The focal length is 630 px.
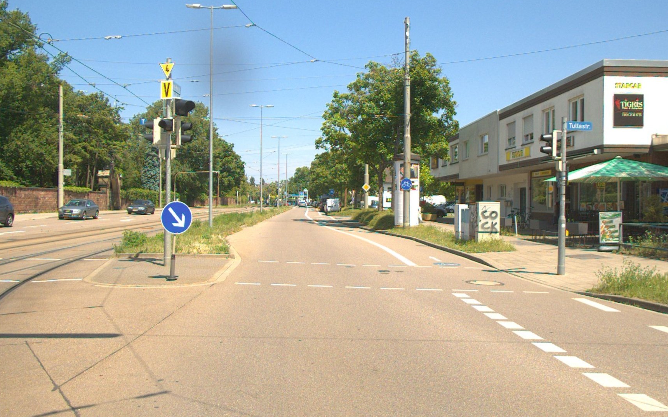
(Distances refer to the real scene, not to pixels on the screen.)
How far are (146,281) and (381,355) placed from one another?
6.76 m

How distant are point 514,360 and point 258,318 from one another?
3.56 m

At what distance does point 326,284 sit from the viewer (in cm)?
1237

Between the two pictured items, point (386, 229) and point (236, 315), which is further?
point (386, 229)

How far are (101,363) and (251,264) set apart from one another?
31.5 ft

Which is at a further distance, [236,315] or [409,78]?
[409,78]

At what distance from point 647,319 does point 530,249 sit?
10800 millimetres

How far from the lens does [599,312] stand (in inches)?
393

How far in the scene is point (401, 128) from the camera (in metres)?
39.4

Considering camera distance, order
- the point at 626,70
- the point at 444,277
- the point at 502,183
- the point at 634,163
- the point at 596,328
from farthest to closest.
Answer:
the point at 502,183 → the point at 626,70 → the point at 634,163 → the point at 444,277 → the point at 596,328

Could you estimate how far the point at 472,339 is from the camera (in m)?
7.51

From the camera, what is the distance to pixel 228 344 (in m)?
7.02

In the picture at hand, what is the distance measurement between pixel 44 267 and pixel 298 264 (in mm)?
6120

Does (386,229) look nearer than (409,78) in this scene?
Yes

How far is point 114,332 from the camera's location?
24.5 feet

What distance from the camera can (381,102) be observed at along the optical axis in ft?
135

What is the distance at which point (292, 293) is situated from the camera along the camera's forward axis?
35.9ft

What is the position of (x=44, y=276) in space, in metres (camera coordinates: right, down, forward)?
(-6.13, 1.38, 13.30)

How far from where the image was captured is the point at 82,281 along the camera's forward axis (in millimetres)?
11911

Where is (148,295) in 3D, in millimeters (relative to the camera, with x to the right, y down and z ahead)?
(-3077, 1379, 10425)

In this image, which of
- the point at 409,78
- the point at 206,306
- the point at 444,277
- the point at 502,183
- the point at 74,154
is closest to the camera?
the point at 206,306

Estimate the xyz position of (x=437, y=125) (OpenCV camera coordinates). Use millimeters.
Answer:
(6829, -5269, 41348)

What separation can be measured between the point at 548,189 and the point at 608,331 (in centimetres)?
2959
